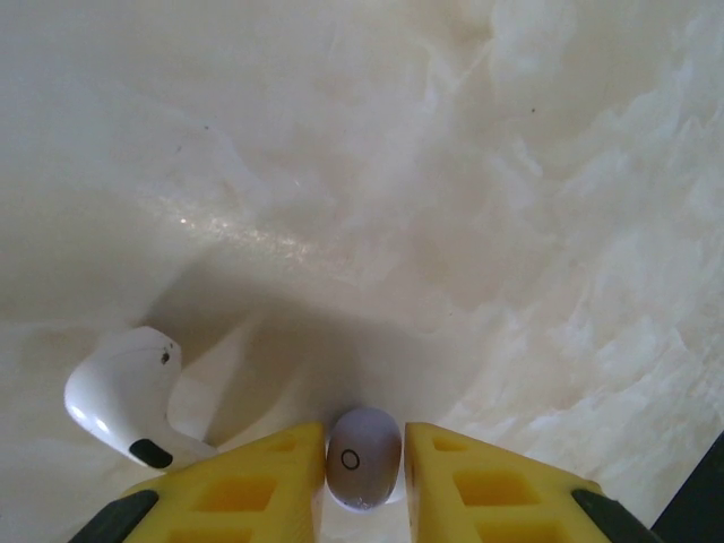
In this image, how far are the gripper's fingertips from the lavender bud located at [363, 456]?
0.5 centimeters, roughly.
